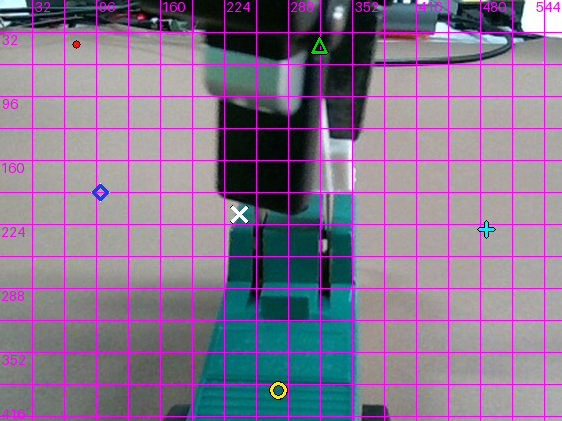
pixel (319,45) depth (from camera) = 4.7 inches
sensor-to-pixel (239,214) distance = 7.3 inches
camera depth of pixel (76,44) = 22.6 inches
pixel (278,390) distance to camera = 5.5 inches
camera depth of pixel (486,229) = 10.2 inches
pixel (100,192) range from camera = 11.9 inches
